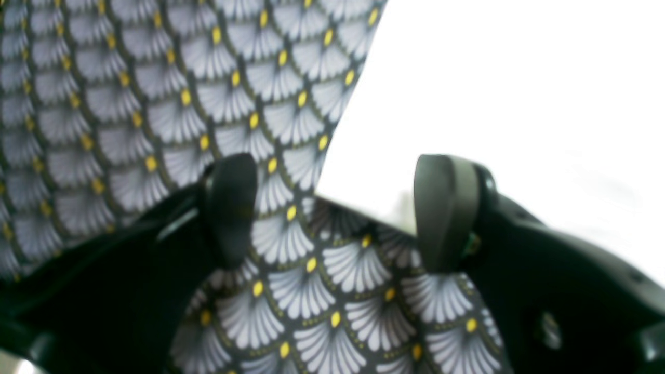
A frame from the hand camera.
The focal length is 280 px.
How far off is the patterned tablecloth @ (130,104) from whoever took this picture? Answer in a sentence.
The patterned tablecloth @ (130,104) sits about 0.152 metres away.

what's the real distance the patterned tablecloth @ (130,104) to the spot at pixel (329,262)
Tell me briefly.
Best guess: 0.136 metres.

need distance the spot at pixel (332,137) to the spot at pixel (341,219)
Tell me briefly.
Just about 0.043 metres.

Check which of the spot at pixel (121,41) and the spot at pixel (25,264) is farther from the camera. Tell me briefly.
The spot at pixel (121,41).

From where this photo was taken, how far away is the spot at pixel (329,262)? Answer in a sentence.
Its depth is about 0.134 metres.

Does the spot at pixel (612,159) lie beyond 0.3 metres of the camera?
no

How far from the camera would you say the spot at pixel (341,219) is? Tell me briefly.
About 0.138 metres.

